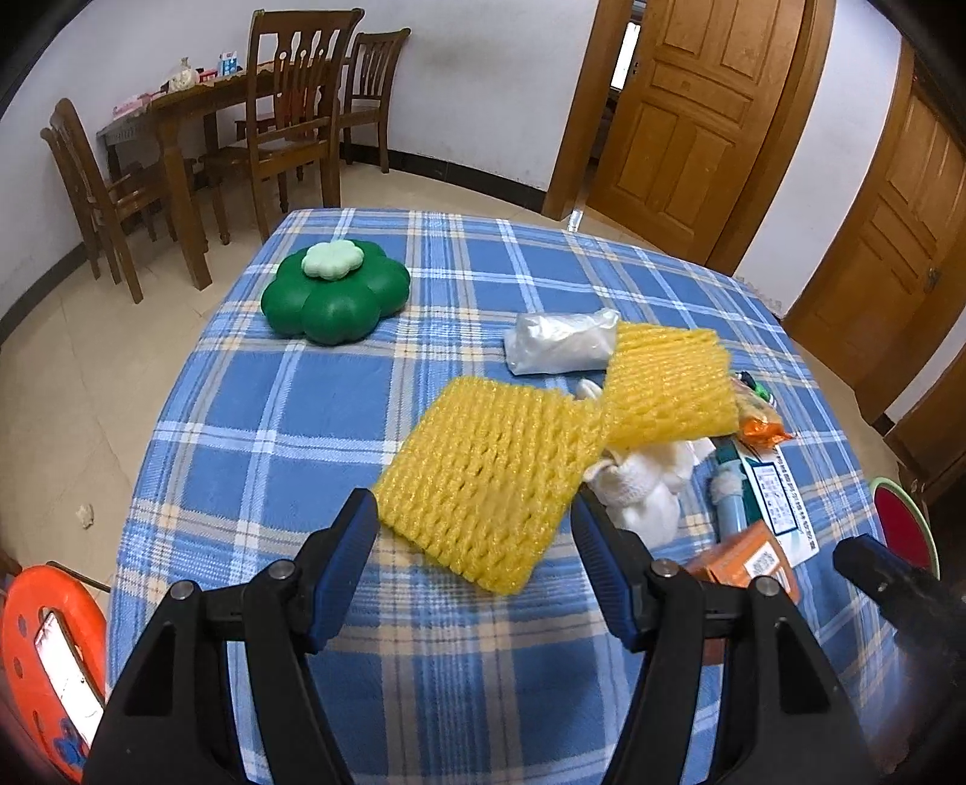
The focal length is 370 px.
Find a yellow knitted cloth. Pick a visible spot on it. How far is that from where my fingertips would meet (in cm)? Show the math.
Where the fingertips would meet: pixel (478, 496), depth: about 13.1 cm
Yellow knitted cloth: pixel (481, 486), depth: about 12.9 cm
Ahead = object depth - fingertip depth = 12.9 - 13.1 = -0.2 cm
Right of the fingertips: about 0.1 cm
Down from the fingertips: about -0.4 cm
Total distance = sqrt(ahead^2 + right^2 + down^2) = sqrt((-0.2)^2 + 0.1^2 + (-0.4)^2) = 0.5 cm
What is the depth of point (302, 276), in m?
0.196
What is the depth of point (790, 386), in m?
0.261
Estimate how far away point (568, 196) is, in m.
1.626
